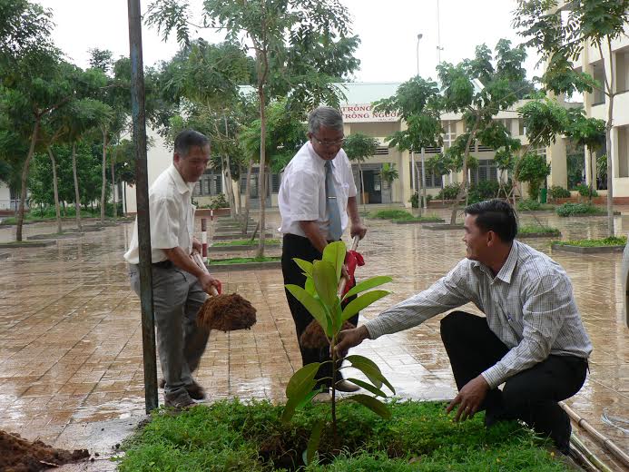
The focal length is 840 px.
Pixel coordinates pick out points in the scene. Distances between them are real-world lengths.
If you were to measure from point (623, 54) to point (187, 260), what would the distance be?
34977 mm

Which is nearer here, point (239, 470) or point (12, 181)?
point (239, 470)

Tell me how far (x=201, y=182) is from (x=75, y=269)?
41.5 metres

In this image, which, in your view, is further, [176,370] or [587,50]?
[587,50]

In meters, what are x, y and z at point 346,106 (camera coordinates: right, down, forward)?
(1.91, -7.77, 50.72)

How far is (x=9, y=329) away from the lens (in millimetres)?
9094

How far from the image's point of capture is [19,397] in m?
5.84

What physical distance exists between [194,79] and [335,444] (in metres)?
12.1

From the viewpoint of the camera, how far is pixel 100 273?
1558 cm

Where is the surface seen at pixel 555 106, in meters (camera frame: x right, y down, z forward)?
(6.17, -3.32, 21.66)

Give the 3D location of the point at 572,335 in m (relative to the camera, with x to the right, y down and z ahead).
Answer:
(1.16, 0.45, 3.81)

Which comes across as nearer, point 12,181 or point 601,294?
point 601,294

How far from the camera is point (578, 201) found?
38062 mm

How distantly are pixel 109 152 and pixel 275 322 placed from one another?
35.9 meters

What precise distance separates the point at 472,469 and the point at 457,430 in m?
0.55

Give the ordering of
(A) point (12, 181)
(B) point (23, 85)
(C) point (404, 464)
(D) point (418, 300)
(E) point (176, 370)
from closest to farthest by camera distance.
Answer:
(C) point (404, 464)
(D) point (418, 300)
(E) point (176, 370)
(B) point (23, 85)
(A) point (12, 181)

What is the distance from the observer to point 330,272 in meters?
3.48

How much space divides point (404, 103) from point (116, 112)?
13.9m

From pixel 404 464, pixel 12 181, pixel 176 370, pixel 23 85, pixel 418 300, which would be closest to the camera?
pixel 404 464

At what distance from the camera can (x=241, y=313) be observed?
4.36 metres

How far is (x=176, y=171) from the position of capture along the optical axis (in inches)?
195

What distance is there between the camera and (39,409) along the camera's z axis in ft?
17.8

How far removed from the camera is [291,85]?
15.4m
